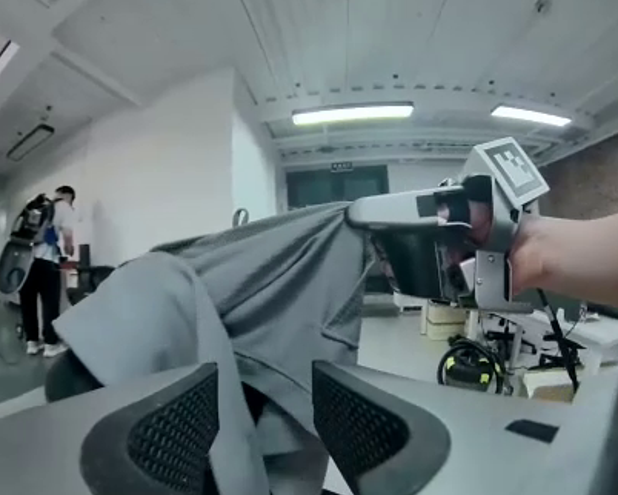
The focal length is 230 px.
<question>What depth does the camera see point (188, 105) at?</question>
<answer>roughly 178.8 centimetres</answer>
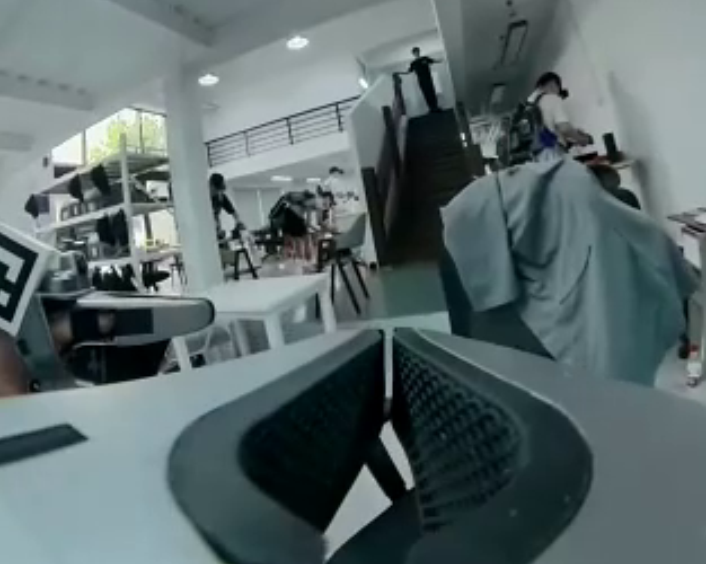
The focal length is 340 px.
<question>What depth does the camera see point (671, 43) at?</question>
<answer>roughly 112.9 centimetres</answer>
